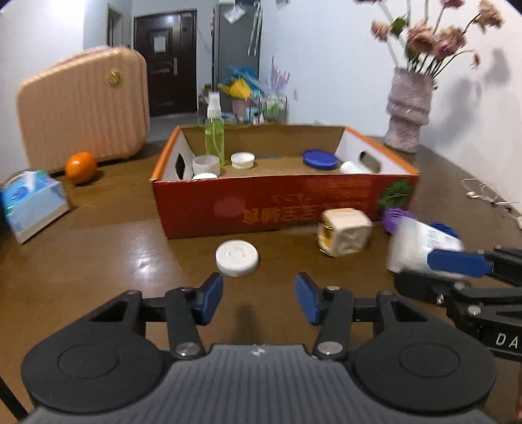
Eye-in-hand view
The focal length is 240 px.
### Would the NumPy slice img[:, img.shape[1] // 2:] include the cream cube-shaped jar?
Yes.

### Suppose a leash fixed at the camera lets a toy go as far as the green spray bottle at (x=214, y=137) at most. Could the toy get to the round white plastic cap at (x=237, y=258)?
Yes.

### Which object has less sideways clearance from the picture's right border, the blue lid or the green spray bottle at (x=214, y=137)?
The blue lid.

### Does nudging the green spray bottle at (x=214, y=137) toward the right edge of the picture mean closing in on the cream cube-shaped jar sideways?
Yes.

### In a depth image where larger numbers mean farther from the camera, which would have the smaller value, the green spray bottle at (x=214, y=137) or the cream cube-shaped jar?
The cream cube-shaped jar.

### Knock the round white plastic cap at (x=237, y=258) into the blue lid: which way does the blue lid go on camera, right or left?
Right.

